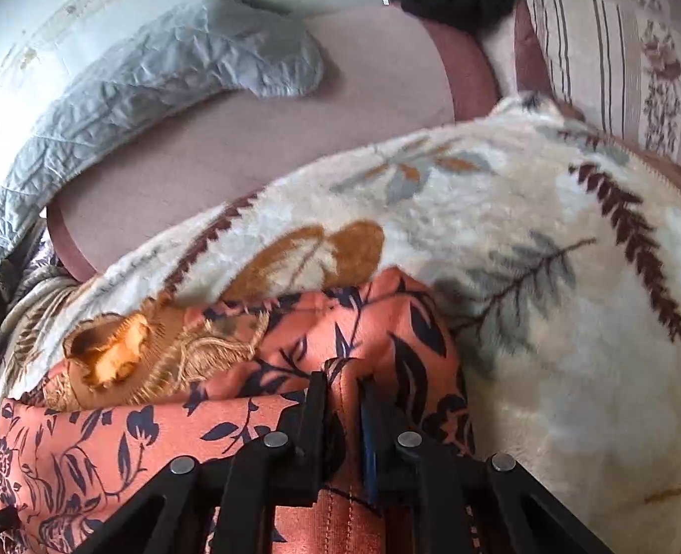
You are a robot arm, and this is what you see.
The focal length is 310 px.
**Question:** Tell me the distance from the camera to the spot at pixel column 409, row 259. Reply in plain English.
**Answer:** From where the picture was taken, the spot at pixel column 409, row 259 is about 7.6 inches away.

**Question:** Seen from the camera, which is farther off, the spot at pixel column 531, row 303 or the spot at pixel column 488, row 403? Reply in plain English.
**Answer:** Comparing the spot at pixel column 531, row 303 with the spot at pixel column 488, row 403, the object at greater depth is the spot at pixel column 531, row 303.

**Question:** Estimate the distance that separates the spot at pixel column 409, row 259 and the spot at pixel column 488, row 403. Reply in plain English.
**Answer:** The vector from the spot at pixel column 409, row 259 to the spot at pixel column 488, row 403 has a length of 4.0 inches.

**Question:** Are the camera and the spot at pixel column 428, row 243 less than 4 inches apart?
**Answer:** nope

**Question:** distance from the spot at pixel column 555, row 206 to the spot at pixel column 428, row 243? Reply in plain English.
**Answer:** Taking depth into account, the spot at pixel column 555, row 206 and the spot at pixel column 428, row 243 are 4.6 inches apart.

